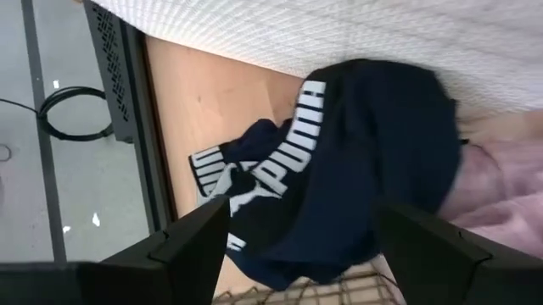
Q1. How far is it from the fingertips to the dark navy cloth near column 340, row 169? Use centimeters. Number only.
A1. 4.4

